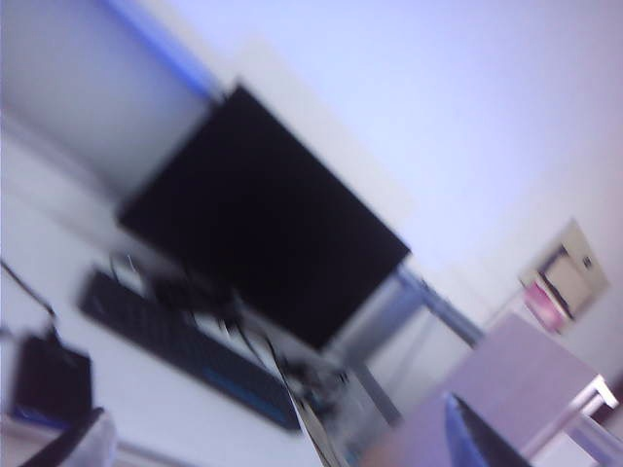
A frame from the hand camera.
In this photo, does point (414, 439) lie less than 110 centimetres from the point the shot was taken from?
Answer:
yes
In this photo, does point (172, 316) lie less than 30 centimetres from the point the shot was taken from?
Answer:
no
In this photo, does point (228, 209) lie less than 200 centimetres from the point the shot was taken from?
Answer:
yes
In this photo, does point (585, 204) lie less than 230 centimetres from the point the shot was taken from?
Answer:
yes
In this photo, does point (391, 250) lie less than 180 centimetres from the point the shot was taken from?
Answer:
yes
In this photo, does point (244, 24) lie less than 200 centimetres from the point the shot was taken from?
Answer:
yes
